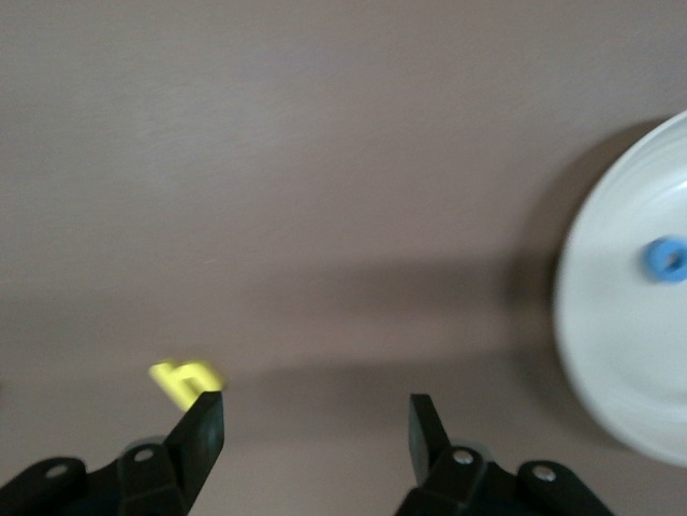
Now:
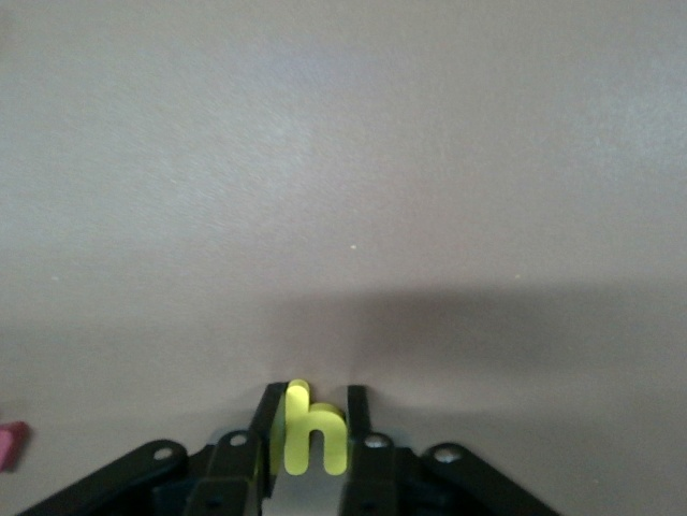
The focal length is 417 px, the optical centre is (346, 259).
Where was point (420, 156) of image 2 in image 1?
[251, 200]
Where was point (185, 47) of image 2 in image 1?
[86, 123]
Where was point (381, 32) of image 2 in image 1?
[223, 116]
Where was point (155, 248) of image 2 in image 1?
[74, 262]
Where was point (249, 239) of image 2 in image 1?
[139, 255]
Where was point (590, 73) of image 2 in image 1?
[363, 146]
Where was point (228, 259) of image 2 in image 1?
[125, 269]
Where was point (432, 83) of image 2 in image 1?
[258, 151]
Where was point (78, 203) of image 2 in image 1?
[17, 230]
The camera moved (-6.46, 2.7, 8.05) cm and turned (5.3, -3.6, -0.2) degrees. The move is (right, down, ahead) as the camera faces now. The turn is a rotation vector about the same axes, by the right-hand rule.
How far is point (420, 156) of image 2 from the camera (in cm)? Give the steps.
In image 1: (251, 200)
Lens distortion: small
With the camera's turn undone = (251, 200) rotated by (-5.3, 3.6, 0.2) degrees = (279, 239)
Parallax in x = 279 - 420 = -141 px
Pixels from centre = 279 - 346 = -67 px
Depth = (focal length * move right - pixels from centre * move ahead) / parallax = (417 * (-6.46) - (-67) * 8.05) / (-141) = (-2693.82 - (-539.35)) / (-141) = -2154.47 / (-141) = 15.3 cm
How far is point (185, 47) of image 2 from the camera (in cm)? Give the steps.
In image 1: (86, 123)
Lens distortion: small
With the camera's turn undone = (86, 123) rotated by (-5.3, 3.6, 0.2) degrees = (127, 168)
Parallax in y = 168 - 47 = 121 px
Pixels from centre = 168 - 259 = -91 px
Depth = (focal length * move down - pixels from centre * move ahead) / parallax = (417 * 2.7 - (-91) * 8.05) / 121 = (1125.9 - (-732.55)) / 121 = 1858.45 / 121 = 15.4 cm
